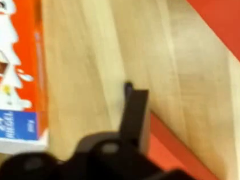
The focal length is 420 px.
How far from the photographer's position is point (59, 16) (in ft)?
1.338

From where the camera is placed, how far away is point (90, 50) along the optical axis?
42.1 centimetres

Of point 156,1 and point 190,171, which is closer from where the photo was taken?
point 156,1

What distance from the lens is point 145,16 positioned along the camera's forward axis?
39.2cm

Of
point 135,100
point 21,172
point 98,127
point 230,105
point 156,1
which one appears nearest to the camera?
point 21,172

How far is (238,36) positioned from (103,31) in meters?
0.132

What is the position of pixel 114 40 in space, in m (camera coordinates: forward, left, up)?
(0.410, 0.005, 0.048)

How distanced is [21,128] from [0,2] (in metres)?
0.136

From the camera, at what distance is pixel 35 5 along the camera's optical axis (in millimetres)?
390

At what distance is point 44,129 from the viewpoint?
465 mm

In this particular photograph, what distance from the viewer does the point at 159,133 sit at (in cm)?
42.0

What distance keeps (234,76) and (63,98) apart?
0.588 feet

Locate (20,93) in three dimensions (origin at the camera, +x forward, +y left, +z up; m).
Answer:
(0.428, 0.094, -0.003)

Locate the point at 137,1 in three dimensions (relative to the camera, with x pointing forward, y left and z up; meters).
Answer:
(0.386, -0.016, 0.082)

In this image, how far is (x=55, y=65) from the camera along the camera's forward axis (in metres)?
0.437

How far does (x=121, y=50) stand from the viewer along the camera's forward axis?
1.361ft

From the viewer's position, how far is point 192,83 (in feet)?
1.384

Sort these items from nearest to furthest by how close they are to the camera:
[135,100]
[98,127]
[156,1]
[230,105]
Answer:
[135,100] → [156,1] → [230,105] → [98,127]

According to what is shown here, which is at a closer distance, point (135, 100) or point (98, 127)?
point (135, 100)

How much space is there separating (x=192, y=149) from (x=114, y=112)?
0.315 feet

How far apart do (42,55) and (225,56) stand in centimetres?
17.9

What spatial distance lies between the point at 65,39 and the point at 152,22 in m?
0.087

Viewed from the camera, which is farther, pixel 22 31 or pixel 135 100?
pixel 22 31
